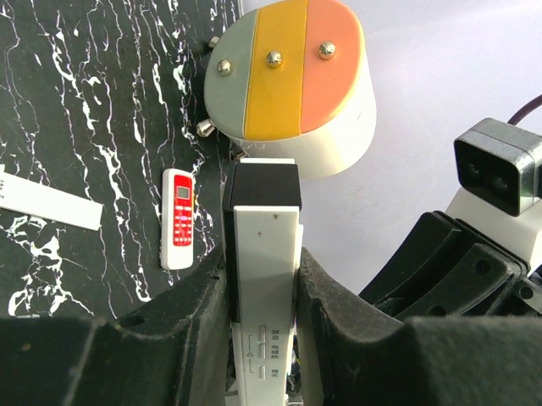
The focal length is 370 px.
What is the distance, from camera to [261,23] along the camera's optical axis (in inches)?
21.49

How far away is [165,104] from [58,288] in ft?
0.895

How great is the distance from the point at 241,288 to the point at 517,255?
0.159 m

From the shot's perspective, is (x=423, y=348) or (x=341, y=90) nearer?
(x=423, y=348)

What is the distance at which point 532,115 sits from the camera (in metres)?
0.628

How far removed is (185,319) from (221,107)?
1.593 ft

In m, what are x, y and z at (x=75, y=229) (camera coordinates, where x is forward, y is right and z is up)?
(0.361, -0.194, -0.027)

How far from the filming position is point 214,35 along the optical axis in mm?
631

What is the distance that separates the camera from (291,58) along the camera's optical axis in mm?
506

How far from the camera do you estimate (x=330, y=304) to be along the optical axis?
8.5 centimetres

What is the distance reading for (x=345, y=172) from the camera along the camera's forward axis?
2.574 ft

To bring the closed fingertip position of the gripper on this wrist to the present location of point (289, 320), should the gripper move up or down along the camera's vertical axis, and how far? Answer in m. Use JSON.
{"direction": "down", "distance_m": 0.022}

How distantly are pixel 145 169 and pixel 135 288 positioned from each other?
0.146 m

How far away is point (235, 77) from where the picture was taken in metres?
0.532

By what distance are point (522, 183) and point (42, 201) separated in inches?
14.27

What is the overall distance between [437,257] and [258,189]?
14.1 centimetres

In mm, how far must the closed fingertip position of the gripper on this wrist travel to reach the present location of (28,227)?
268

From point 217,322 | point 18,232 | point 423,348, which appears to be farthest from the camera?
point 18,232

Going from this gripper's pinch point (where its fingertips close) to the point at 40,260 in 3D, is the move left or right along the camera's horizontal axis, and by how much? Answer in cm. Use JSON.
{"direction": "left", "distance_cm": 20.4}

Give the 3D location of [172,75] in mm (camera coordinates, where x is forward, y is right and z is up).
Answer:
(514, -139, 179)

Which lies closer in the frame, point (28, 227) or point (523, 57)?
point (28, 227)

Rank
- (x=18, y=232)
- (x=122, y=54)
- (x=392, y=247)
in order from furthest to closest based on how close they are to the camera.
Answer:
1. (x=392, y=247)
2. (x=122, y=54)
3. (x=18, y=232)

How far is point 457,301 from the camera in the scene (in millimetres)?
183

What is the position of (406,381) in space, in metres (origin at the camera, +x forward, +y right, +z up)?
(0.035, 0.013, -0.017)

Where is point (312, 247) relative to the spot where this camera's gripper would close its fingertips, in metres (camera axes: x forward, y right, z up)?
(0.703, 0.101, -0.084)

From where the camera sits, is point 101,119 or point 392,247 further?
point 392,247

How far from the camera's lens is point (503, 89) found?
640 millimetres
